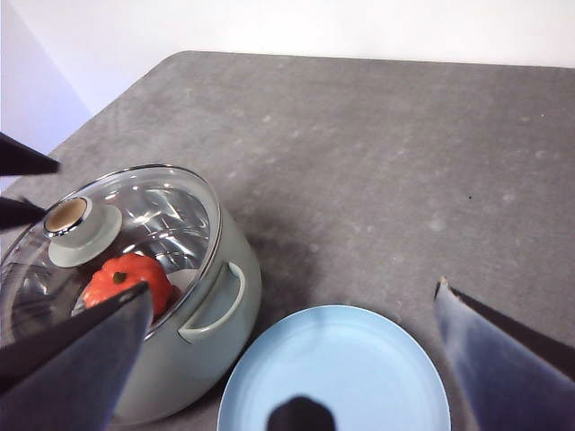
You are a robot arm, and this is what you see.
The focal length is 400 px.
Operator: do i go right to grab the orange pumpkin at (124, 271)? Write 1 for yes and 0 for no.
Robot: 0
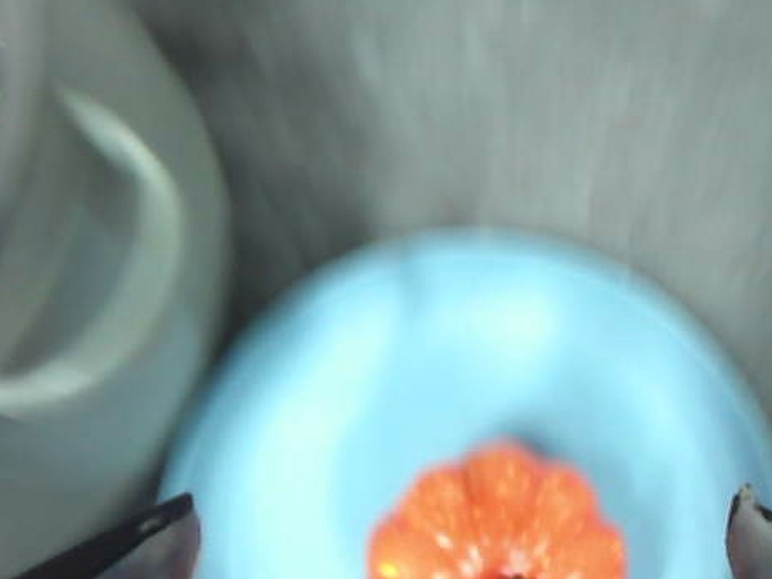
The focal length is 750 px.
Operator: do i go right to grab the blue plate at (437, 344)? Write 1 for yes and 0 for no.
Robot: 0
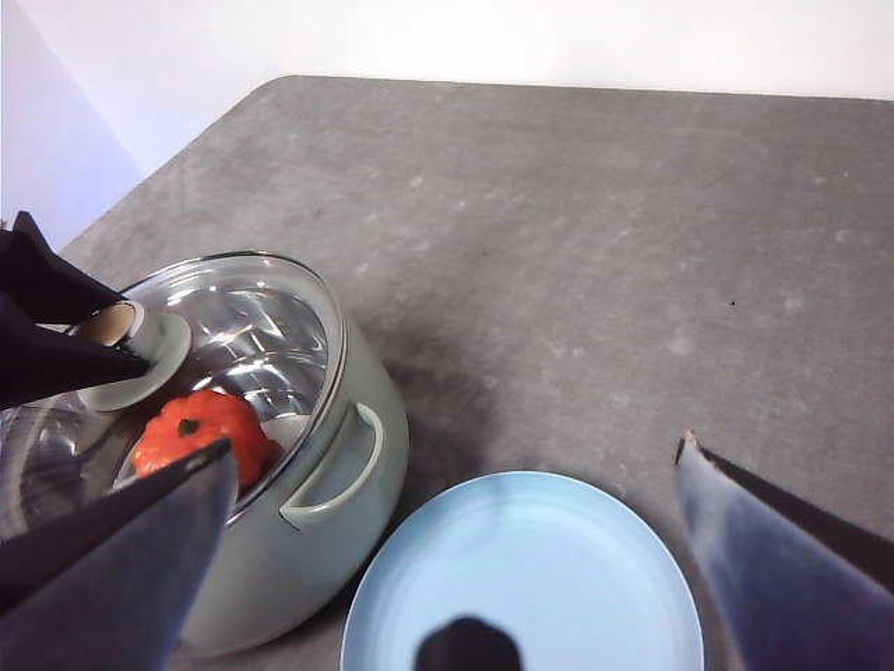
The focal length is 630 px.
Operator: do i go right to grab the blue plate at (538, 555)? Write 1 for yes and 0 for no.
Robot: 1
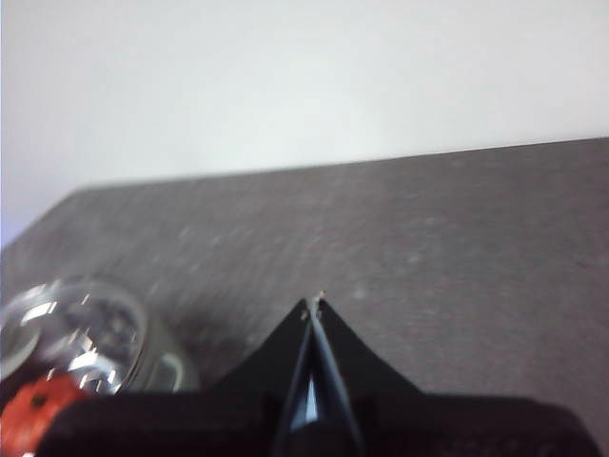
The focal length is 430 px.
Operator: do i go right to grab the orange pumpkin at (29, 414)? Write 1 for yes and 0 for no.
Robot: 0
